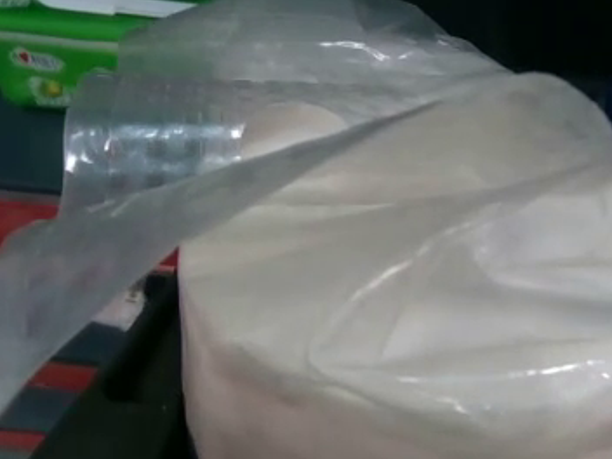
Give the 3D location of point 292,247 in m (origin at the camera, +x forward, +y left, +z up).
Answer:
(0.080, 0.002, -0.002)

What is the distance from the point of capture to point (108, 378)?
0.289ft

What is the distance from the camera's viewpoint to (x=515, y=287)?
0.239 ft

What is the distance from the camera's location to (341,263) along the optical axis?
0.250 ft

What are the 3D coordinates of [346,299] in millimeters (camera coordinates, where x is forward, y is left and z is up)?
(72, -5, -9)

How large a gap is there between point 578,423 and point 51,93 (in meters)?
0.359

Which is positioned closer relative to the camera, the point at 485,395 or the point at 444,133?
the point at 485,395

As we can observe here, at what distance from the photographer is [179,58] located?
132mm

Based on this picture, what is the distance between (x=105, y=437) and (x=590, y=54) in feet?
1.478

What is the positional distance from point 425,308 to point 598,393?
2.4 cm

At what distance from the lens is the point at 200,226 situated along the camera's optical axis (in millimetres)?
85

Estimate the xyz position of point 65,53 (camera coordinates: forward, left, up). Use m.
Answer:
(0.330, 0.130, 0.096)

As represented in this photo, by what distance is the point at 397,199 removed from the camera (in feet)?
0.269

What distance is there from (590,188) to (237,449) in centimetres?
6.2

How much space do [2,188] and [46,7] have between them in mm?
107

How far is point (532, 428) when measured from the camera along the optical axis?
0.214 ft

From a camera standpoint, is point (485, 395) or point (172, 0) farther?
point (172, 0)

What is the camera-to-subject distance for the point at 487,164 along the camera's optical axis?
0.279 ft

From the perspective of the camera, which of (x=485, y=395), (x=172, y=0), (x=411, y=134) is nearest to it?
(x=485, y=395)

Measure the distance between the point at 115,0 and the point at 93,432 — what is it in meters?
0.293

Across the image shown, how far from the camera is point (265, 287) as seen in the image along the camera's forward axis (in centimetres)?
7.6

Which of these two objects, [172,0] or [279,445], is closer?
[279,445]

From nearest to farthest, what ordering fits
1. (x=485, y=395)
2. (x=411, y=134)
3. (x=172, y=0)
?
(x=485, y=395) < (x=411, y=134) < (x=172, y=0)
